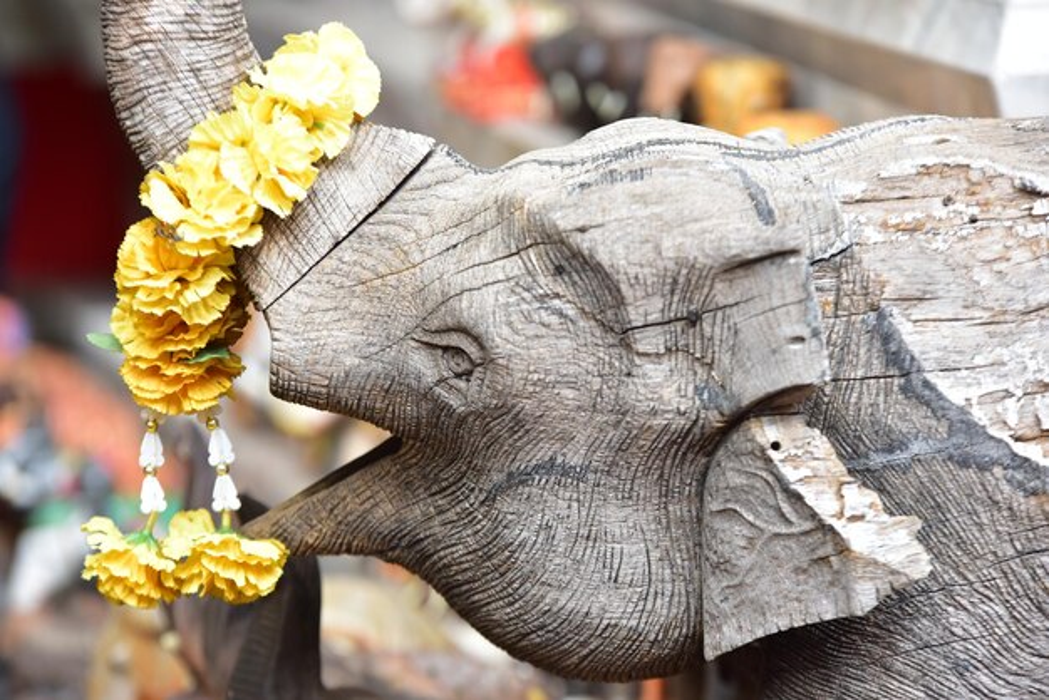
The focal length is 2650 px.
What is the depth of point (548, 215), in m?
1.214
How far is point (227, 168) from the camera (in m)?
1.251
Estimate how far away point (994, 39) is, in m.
1.682
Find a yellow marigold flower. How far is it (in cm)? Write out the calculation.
Pixel: (320, 82)
Edge pixels: (268, 61), (374, 106)
Apparent size = √((374 − 268)² + (106 − 61)²) = 115 px
True size ≈ 5.5 cm
Depth = focal length × true size ÷ apparent size = 2650 × 5.5 ÷ 115 = 126.7 cm
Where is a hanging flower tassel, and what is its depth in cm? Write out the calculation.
Pixel: (210, 300)
Edge pixels: (139, 607), (285, 39)
Apparent size = √((285 − 139)² + (607 − 39)²) = 586 px
True size ≈ 28.1 cm
Depth = focal length × true size ÷ apparent size = 2650 × 28.1 ÷ 586 = 127.1 cm
